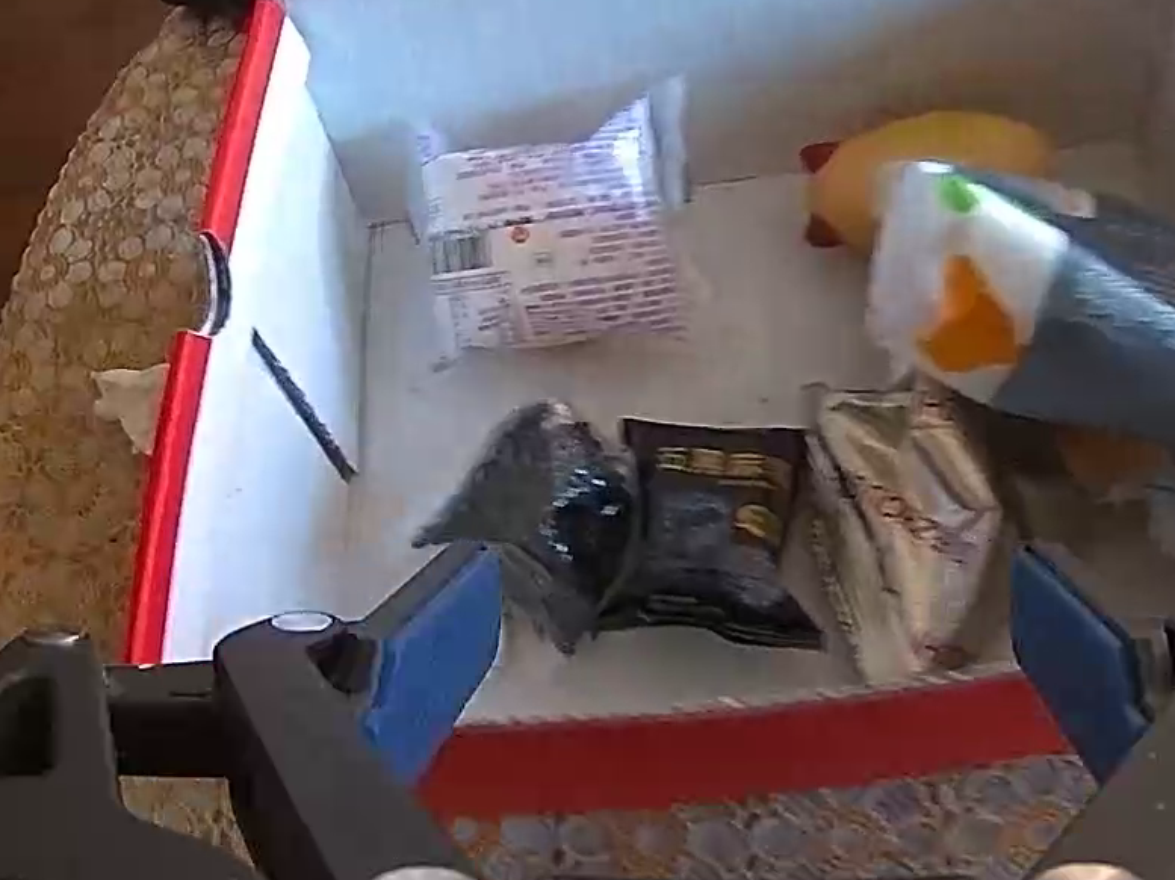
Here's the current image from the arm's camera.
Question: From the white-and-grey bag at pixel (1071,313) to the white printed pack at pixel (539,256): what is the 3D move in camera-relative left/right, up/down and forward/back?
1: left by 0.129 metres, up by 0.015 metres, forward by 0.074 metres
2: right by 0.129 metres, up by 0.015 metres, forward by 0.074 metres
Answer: 1: left by 0.129 metres, up by 0.015 metres, forward by 0.074 metres

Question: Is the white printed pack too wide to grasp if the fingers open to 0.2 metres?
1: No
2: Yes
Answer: 1: No

